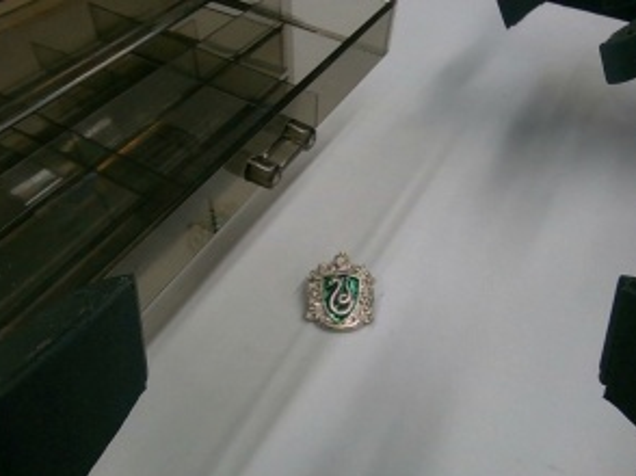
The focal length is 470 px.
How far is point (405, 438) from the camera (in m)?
0.20
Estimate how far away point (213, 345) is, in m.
0.22
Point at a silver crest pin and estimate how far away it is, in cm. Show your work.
Pixel: (338, 286)
Endpoints: (339, 254), (339, 329)
Size in pixels = 329 − 254 = 75 px
True size ≈ 3.8 cm
Depth = focal length × true size ÷ size in pixels = 470 × 3.8 ÷ 75 = 23.8 cm
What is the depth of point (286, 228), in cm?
26.9
